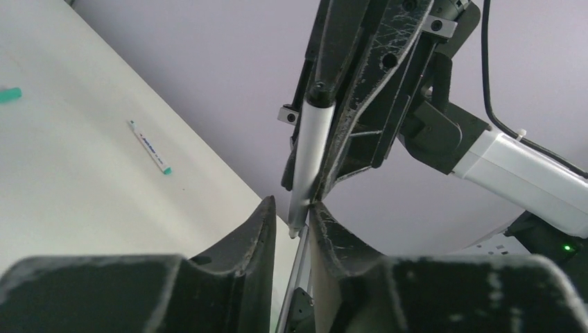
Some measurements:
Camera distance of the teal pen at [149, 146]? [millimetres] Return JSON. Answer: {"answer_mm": 487}
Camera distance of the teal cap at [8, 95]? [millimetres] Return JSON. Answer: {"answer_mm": 355}
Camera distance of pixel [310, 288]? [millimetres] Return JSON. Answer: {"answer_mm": 575}
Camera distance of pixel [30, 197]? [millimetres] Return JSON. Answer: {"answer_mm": 304}
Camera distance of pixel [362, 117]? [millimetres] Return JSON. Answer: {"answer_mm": 179}
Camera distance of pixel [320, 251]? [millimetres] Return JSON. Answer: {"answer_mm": 85}
